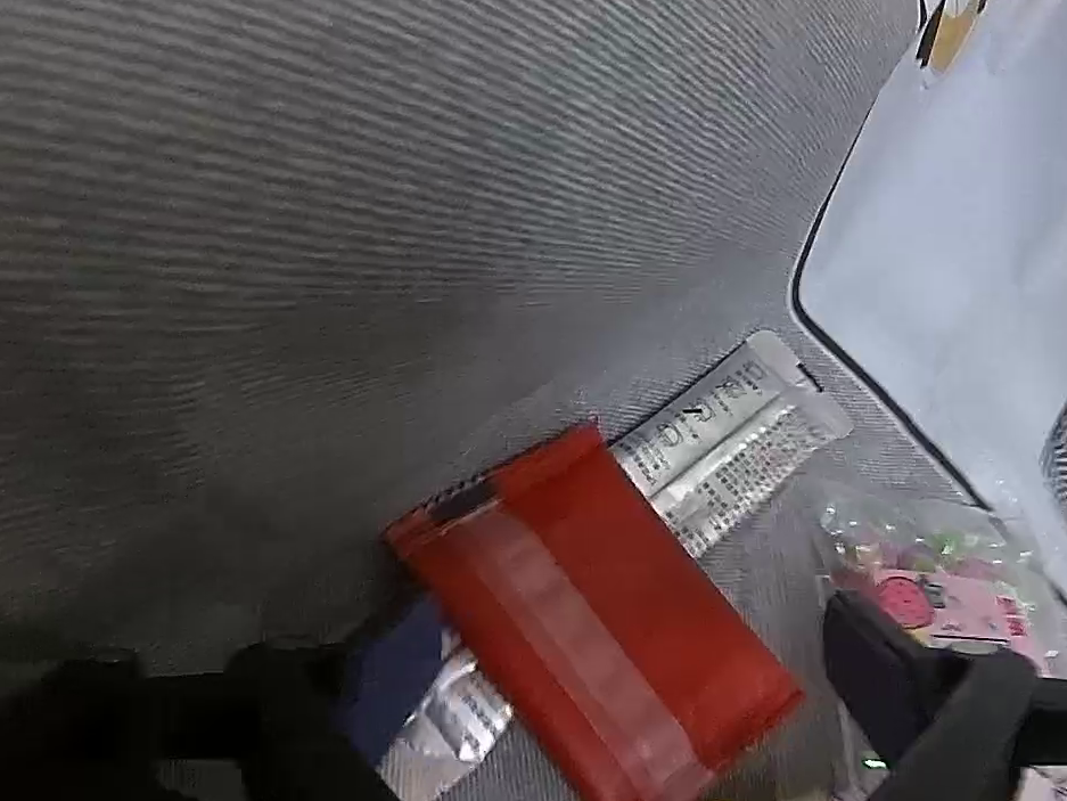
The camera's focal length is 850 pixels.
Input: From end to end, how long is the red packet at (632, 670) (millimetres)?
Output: Maybe 77 millimetres.
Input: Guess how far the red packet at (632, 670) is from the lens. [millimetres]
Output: 162 millimetres or so.
